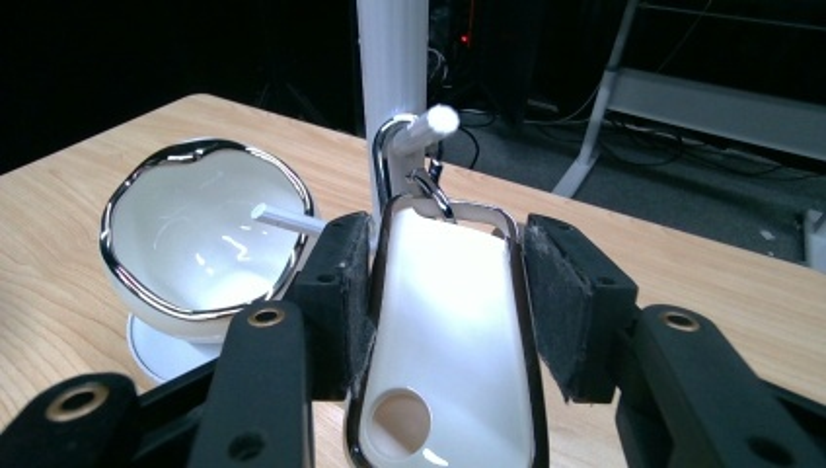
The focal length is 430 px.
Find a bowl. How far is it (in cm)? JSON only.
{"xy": [205, 229], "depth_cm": 30.9}
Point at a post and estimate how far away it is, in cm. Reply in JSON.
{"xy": [392, 59], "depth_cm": 12.2}
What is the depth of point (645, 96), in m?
1.412
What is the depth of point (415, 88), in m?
0.128
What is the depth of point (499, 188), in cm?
44.8
